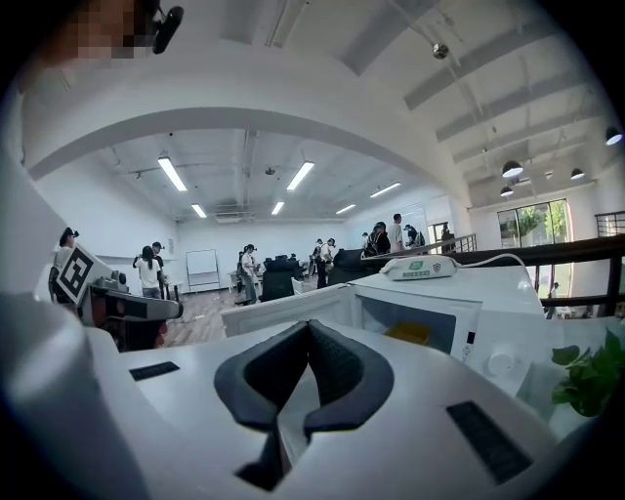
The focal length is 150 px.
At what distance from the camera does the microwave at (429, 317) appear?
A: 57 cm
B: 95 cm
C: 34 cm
C: 34 cm
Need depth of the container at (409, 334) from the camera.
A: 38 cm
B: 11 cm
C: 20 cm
A: 38 cm
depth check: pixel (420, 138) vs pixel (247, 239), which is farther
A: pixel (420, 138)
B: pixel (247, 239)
B: pixel (247, 239)
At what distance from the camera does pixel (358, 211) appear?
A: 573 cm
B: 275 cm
A: 573 cm
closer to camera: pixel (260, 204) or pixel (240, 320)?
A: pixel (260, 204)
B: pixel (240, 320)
B: pixel (240, 320)
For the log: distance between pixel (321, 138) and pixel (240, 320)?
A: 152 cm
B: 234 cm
A: 152 cm
